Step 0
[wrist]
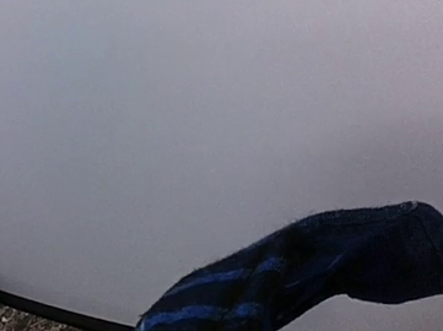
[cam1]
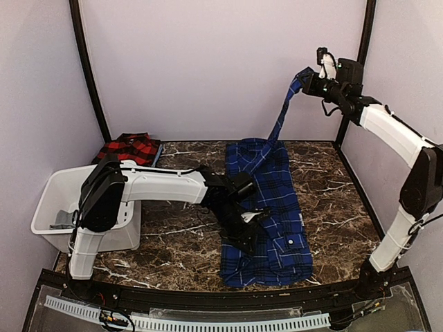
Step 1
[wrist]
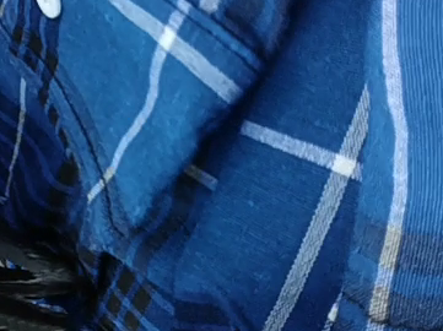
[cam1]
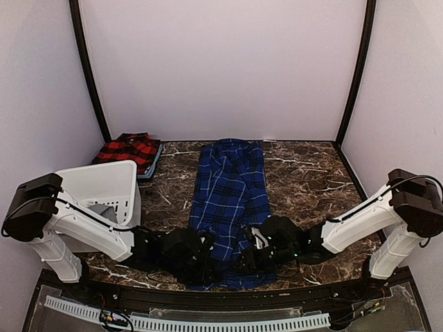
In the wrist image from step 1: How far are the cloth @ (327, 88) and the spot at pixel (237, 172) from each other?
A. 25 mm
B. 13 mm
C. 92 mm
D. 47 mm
A
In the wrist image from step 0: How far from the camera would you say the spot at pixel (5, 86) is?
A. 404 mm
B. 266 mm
A
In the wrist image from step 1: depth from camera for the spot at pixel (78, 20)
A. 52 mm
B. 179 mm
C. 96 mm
C
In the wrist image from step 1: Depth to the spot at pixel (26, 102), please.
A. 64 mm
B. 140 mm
B
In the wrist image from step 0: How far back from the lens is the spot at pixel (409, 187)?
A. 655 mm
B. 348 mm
B
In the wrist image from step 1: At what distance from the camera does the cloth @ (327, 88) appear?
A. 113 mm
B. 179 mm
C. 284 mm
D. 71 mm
D
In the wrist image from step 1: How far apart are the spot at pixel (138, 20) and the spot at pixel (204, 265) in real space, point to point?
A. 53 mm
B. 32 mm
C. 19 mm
A
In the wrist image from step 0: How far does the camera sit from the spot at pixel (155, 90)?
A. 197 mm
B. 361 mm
B
